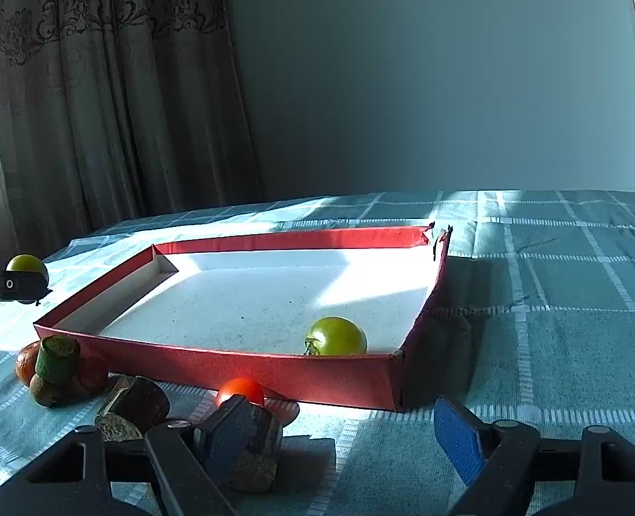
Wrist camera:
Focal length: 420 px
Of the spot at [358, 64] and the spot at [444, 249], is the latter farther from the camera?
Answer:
No.
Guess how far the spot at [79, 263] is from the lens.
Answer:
~588 mm.
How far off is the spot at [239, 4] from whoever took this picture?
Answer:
~1272 mm.
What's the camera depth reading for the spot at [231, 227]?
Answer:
~577 mm.
